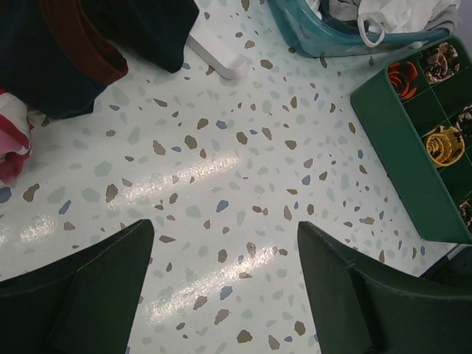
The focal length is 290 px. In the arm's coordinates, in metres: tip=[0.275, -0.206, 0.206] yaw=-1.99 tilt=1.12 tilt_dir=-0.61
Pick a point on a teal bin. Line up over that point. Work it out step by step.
Teal bin: pixel (304, 31)
Spot straight below the gripper: (168, 239)
Offset right in the image ~ 0.161 m
Offset up in the image ~ 0.286 m
Image right, in the arm's axes = (cos(yaw), sin(yaw)) = (cos(-1.99), sin(-1.99)) = (-0.407, -0.913)
Image up, in the arm's axes = (-sin(yaw), cos(yaw)) = (0.913, -0.407)
Move = offset right * image right + offset up * image up = 0.161 * (-0.407, -0.913) + 0.286 * (0.913, -0.407) = (0.196, -0.263) m
New position = tip + move = (0.275, -0.206) + (0.196, -0.263) = (0.471, -0.469) m
Distance to move = sqrt(0.196**2 + (-0.263)**2) = 0.328 m
Lined up before the move (within 0.02 m)? 0.328 >= 0.02, so no
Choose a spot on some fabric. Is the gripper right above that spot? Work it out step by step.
Fabric: pixel (57, 63)
Spot straight below the gripper: (168, 239)
Offset right in the image ~ -0.100 m
Offset up in the image ~ 0.110 m
Image right, in the arm's axes = (cos(yaw), sin(yaw)) = (cos(-1.99), sin(-1.99)) = (-0.407, -0.913)
Image up, in the arm's axes = (-sin(yaw), cos(yaw)) = (0.913, -0.407)
Move = offset right * image right + offset up * image up = -0.100 * (-0.407, -0.913) + 0.110 * (0.913, -0.407) = (0.141, 0.047) m
New position = tip + move = (0.275, -0.206) + (0.141, 0.047) = (0.416, -0.159) m
Distance to move = sqrt(0.141**2 + 0.047**2) = 0.149 m
Lined up (within 0.02 m)? 0.149 >= 0.02, so no
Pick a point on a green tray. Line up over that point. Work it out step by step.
Green tray: pixel (431, 192)
Spot straight below the gripper: (168, 239)
Offset right in the image ~ 0.372 m
Offset up in the image ~ 0.072 m
Image right, in the arm's axes = (cos(yaw), sin(yaw)) = (cos(-1.99), sin(-1.99)) = (-0.407, -0.913)
Image up, in the arm's axes = (-sin(yaw), cos(yaw)) = (0.913, -0.407)
Move = offset right * image right + offset up * image up = 0.372 * (-0.407, -0.913) + 0.072 * (0.913, -0.407) = (-0.086, -0.369) m
New position = tip + move = (0.275, -0.206) + (-0.086, -0.369) = (0.189, -0.575) m
Distance to move = sqrt((-0.086)**2 + (-0.369)**2) = 0.379 m
Lined up before the move (within 0.02 m)? 0.379 >= 0.02, so no
